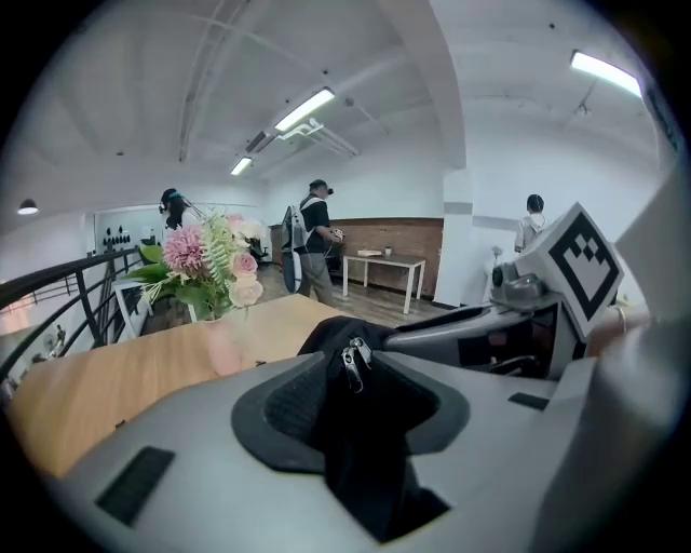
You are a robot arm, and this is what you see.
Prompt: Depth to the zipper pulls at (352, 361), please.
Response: 0.1 m.

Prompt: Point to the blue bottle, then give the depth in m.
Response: I can't spot any blue bottle.

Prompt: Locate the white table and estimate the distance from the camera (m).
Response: (393, 260), 2.3 m

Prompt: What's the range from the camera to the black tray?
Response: I can't find the black tray in this picture.

